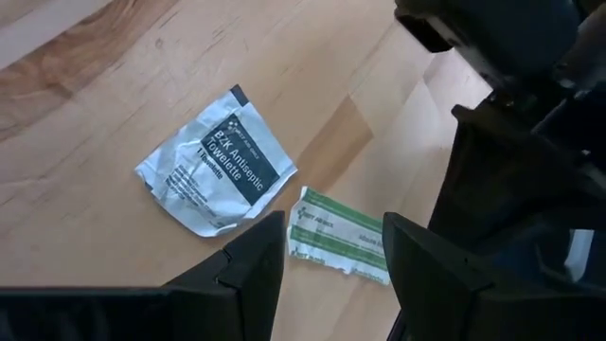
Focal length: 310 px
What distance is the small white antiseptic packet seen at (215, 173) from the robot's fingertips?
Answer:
approximately 5.3 centimetres
